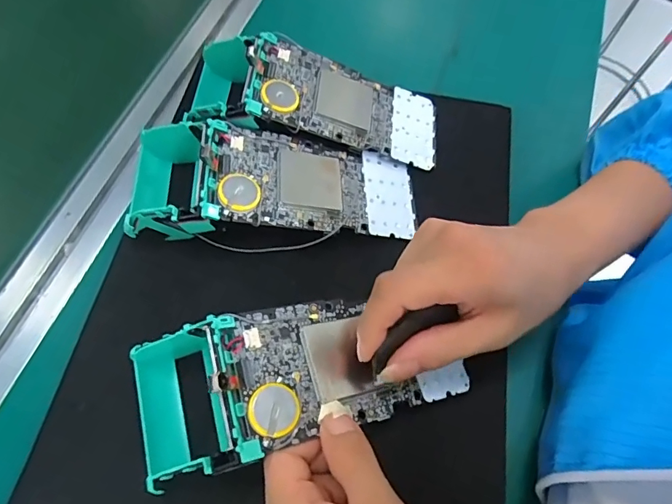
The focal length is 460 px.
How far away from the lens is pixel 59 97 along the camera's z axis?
53.68 inches

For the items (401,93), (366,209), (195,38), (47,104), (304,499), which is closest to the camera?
(304,499)

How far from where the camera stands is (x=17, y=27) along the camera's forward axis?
1183mm

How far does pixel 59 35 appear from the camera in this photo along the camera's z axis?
1224 mm

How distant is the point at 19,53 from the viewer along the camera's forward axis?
123.6 cm

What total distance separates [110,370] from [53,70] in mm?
1369

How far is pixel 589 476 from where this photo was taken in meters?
0.18

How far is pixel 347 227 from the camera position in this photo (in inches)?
11.23

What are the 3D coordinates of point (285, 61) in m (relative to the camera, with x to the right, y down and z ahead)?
(-0.034, -0.128, 0.306)

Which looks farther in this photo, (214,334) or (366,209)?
(366,209)

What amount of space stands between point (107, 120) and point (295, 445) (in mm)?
1530

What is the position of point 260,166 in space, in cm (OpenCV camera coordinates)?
(-4.6, -5.3, 28.2)

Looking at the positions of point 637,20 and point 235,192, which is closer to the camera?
point 235,192

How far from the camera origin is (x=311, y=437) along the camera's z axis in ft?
0.71

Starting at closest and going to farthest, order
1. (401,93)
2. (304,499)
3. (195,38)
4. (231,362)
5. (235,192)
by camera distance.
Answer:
(304,499)
(231,362)
(235,192)
(401,93)
(195,38)

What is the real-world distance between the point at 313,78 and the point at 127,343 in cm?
20.8

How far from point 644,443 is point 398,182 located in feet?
0.65

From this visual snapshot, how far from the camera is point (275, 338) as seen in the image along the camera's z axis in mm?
233

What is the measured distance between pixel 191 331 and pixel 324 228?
98 mm

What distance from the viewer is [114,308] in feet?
0.91

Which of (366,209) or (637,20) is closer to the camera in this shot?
(366,209)

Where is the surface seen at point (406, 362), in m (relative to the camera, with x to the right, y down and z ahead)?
(0.033, 0.052, 0.218)

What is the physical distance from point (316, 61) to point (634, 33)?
5.456ft
